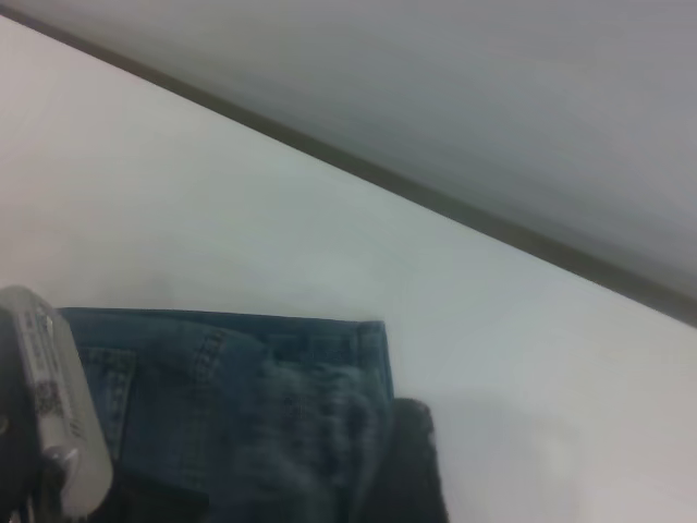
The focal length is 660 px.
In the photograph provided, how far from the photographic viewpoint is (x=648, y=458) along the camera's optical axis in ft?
1.43

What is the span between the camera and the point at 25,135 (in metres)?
0.49

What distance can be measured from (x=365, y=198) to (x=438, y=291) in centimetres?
8.6

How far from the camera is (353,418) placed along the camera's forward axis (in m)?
0.43

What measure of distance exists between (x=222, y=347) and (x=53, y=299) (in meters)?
0.12

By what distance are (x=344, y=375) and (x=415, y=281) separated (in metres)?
0.08

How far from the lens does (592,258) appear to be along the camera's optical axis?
1.873 ft

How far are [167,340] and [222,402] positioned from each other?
55 millimetres

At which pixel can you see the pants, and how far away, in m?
[218,382], 0.429 m

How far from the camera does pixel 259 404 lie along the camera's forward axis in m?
0.43

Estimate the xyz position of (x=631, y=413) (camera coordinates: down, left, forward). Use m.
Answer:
(0.097, -0.192, 0.445)

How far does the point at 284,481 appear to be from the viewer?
1.359 ft

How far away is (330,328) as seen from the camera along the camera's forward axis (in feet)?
1.49

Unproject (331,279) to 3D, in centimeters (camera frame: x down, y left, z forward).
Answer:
(0.8, 0.8, 46.5)

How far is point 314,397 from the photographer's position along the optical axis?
436 millimetres
